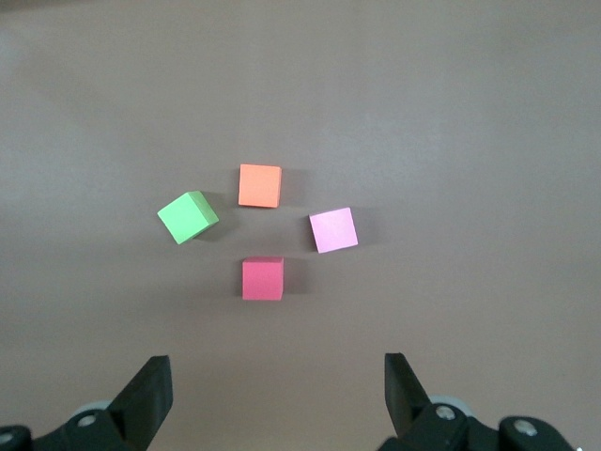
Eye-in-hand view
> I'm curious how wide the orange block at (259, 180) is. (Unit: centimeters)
Around 6.2 cm
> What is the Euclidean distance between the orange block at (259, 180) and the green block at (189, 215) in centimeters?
Around 12.0 cm
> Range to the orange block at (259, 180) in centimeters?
Around 55.4 cm
